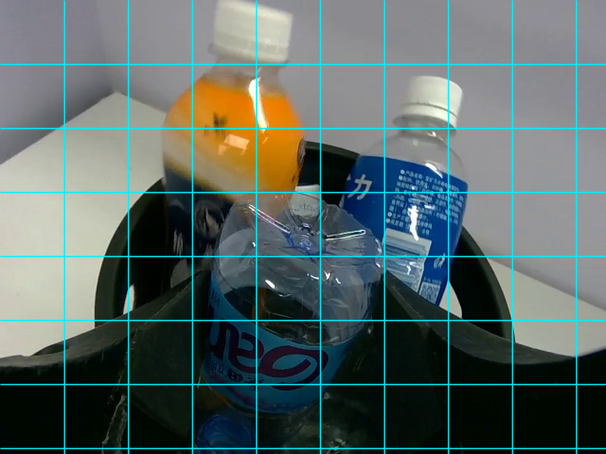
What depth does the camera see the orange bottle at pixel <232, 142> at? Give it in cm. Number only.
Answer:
15.4
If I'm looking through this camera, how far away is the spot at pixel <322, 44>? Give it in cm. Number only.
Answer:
46.0
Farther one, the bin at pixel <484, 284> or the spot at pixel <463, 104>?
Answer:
spot at pixel <463, 104>
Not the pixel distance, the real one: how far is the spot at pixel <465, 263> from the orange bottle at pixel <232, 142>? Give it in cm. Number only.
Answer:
14.9
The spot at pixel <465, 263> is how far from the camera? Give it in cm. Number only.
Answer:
21.7
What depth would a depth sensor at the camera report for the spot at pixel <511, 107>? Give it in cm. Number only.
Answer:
42.6
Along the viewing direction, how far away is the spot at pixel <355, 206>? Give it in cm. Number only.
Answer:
19.8
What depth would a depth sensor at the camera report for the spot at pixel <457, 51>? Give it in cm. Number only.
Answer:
40.9
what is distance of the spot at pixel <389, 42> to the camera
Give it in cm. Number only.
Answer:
42.9
